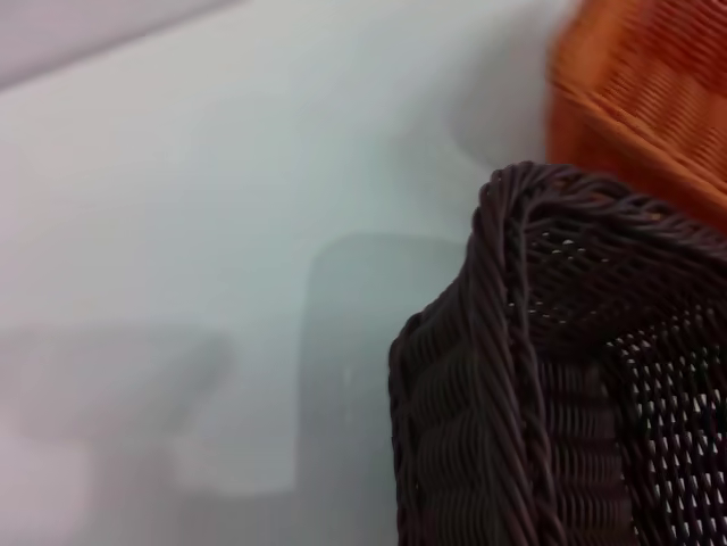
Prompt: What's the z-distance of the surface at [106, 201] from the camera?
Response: Approximately 383 millimeters.

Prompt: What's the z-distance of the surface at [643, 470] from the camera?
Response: Approximately 345 millimeters.

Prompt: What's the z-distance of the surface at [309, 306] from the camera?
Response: Approximately 366 millimeters.

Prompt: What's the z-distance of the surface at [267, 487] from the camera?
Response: Approximately 323 millimeters.

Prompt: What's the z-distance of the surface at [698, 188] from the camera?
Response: Approximately 335 millimeters.

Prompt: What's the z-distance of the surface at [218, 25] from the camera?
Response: Approximately 446 millimeters.

